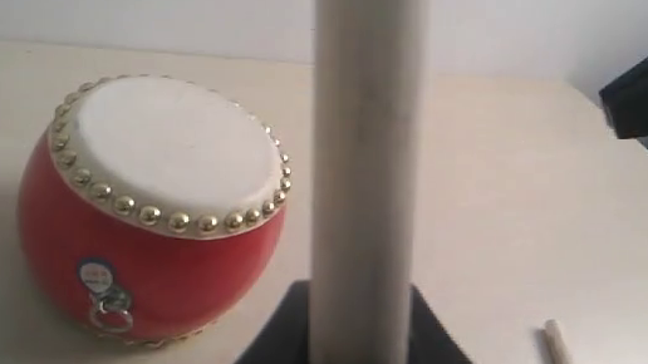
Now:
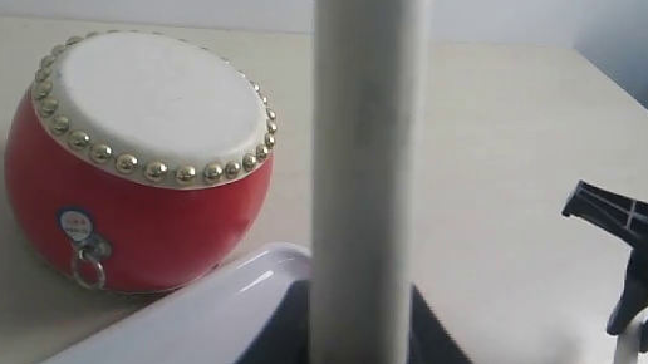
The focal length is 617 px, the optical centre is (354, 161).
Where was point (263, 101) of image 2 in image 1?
[275, 143]
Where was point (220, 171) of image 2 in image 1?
[241, 219]
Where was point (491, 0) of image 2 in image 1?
[487, 31]
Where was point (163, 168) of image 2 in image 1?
[186, 219]
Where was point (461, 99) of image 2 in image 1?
[461, 130]
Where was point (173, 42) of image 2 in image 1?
[187, 86]
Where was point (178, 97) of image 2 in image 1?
[196, 144]
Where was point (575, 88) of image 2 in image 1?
[570, 115]
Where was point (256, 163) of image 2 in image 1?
[274, 209]
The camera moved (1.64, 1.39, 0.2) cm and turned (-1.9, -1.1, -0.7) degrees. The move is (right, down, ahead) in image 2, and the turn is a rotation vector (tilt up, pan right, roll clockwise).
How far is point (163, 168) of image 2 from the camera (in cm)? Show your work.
In image 1: (186, 219)
Lens distortion: small
Without the rotation = (186, 219) rotated by (1.9, 1.1, 0.7) degrees = (198, 196)
Disparity in x = 198 - 163 = 35 px
Pixels from centre = 198 - 354 = -156 px
Depth = (focal length · move right - pixels from centre · move ahead) / disparity = (617 · 1.64 - (-156) · 0.2) / 35 = (1011.88 - (-31.2)) / 35 = 1043.08 / 35 = 29.8 cm
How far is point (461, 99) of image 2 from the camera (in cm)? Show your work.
In image 1: (461, 130)
Lens distortion: small
Without the rotation = (461, 130) rotated by (1.9, 1.1, 0.7) degrees = (474, 111)
Disparity in x = 474 - 461 = 13 px
Pixels from centre = 474 - 354 = 120 px
Depth = (focal length · move right - pixels from centre · move ahead) / disparity = (617 · 1.64 - 120 · 0.2) / 13 = (1011.88 - 24) / 13 = 987.88 / 13 = 76.0 cm
